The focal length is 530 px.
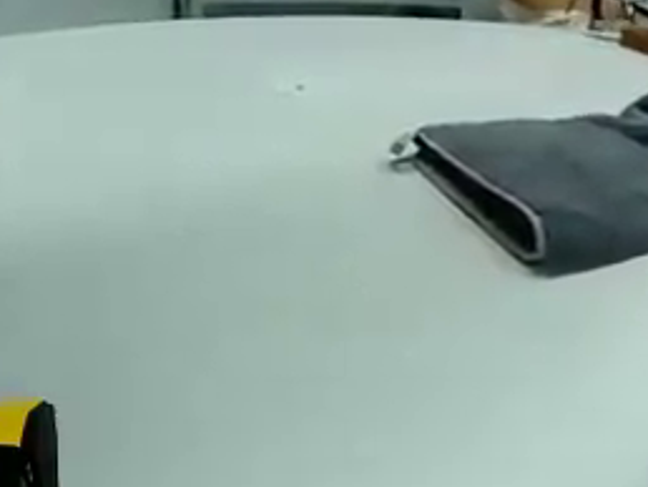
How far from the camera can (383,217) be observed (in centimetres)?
34.2

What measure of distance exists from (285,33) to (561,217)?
0.767 metres

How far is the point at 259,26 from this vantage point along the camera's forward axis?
96.8 cm

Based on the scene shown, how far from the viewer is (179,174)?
15.03 inches

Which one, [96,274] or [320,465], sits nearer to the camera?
[320,465]

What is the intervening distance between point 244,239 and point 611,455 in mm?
224

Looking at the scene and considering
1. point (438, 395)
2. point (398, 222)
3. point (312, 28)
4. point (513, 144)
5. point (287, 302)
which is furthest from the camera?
point (312, 28)

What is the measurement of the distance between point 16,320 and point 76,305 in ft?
0.108

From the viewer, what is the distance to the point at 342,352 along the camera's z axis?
233mm

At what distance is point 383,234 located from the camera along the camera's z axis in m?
0.323

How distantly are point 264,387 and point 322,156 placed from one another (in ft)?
0.810

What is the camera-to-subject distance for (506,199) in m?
0.327

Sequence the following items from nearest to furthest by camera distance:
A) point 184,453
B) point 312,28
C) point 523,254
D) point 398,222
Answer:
point 184,453, point 523,254, point 398,222, point 312,28

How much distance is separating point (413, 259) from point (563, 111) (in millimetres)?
415

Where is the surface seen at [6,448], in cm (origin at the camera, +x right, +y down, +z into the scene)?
(-6.4, 4.3, 8.8)

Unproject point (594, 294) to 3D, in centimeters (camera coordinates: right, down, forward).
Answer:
(15.0, 3.3, 27.2)

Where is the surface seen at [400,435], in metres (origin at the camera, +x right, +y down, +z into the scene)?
(0.028, 0.074, 0.194)

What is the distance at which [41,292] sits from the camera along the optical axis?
24.9cm

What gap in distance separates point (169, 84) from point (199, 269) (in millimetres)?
391

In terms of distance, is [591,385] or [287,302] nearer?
[591,385]

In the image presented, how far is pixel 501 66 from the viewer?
0.799 m

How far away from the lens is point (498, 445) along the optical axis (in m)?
0.188

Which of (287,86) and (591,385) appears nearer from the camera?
(591,385)
